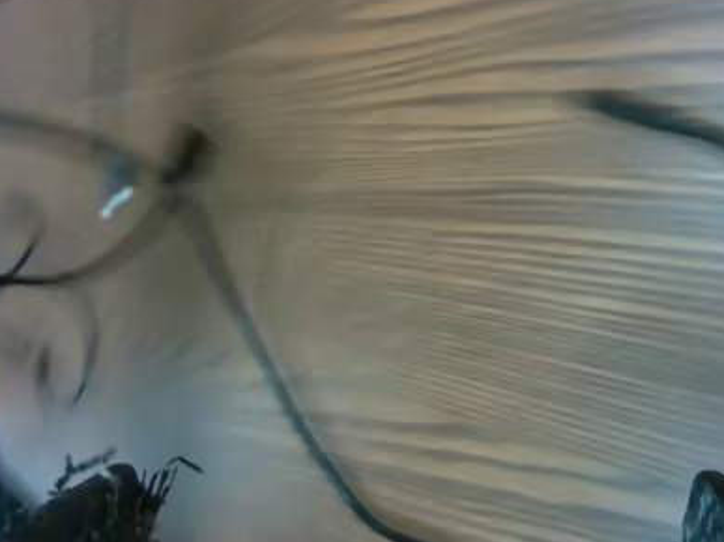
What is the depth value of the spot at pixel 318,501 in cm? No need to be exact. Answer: Around 31 cm.
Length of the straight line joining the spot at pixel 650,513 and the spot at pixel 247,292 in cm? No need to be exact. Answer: They're about 22 cm apart.
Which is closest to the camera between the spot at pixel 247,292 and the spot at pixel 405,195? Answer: The spot at pixel 405,195 is closest.
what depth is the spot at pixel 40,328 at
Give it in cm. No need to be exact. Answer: Looks like 62 cm.
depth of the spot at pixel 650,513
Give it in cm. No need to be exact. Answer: 18 cm.
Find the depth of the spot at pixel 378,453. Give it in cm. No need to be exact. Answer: Close to 27 cm.
